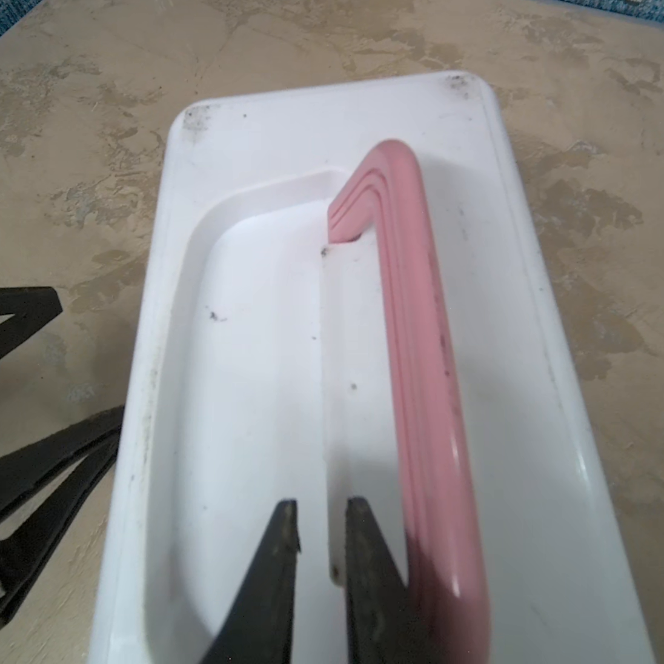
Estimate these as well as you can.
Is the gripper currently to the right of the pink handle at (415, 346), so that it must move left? Nope.
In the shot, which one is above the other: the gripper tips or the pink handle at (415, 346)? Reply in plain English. In the shot, the pink handle at (415, 346) is above the gripper tips.
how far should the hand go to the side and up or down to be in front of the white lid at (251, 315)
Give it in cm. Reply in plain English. You point straight at the white lid at (251, 315) after moving 2.3 cm to the left and 1.7 cm up.
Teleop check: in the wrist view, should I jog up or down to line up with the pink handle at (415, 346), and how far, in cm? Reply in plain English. To line the gripper up with the pink handle at (415, 346) in its own frame, it must move 4.0 cm up.
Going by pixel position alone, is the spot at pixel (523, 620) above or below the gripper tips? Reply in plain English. The spot at pixel (523, 620) appears below the gripper tips in the image.
